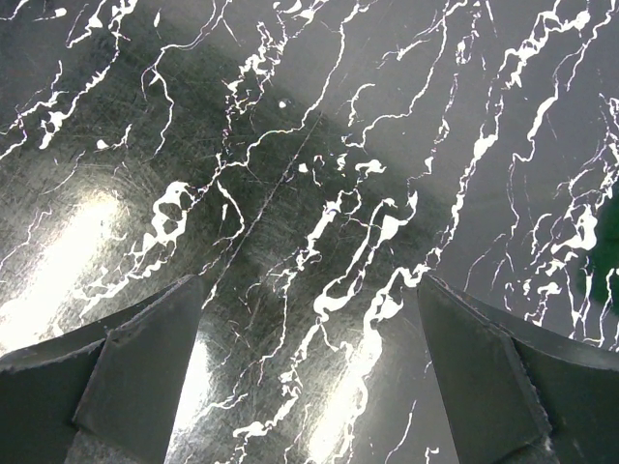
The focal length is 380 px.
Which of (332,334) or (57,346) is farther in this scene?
(332,334)

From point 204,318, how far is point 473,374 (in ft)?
0.652

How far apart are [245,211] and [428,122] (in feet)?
0.535

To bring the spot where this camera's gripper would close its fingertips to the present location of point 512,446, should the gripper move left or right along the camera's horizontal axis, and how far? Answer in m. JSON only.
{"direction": "right", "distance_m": 0.045}

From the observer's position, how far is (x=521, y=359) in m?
0.078

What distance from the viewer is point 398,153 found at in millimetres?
297

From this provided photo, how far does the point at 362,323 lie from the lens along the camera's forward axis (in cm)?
28.5

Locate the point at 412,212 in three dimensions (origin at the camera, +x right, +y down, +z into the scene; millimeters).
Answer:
(78, -19, 297)

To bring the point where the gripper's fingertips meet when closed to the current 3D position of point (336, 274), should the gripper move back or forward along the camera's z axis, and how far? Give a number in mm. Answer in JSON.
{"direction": "forward", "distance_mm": 133}

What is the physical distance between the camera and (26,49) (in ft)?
0.792

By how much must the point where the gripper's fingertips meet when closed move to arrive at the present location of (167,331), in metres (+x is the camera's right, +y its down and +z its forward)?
(-0.043, 0.010, -0.034)

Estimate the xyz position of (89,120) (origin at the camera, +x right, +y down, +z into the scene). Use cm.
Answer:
(-14.8, -7.7, 24.8)

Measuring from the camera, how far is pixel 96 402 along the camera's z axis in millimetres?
78

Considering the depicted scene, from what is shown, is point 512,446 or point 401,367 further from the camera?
point 401,367

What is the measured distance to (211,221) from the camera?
0.263 m

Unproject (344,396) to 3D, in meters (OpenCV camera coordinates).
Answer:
(0.023, 0.119, 0.280)

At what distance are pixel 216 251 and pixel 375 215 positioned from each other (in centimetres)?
12.1

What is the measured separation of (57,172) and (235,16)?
0.163 m

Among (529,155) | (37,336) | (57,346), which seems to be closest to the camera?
(57,346)

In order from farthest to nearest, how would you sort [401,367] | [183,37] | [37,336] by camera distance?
[401,367]
[183,37]
[37,336]

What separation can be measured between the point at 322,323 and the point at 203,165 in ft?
0.463

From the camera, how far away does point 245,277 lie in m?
0.267

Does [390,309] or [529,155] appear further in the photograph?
[529,155]

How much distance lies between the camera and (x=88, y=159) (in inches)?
9.74

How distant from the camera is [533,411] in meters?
0.074

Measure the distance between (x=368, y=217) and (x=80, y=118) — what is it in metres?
0.210

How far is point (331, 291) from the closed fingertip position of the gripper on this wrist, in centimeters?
13.4
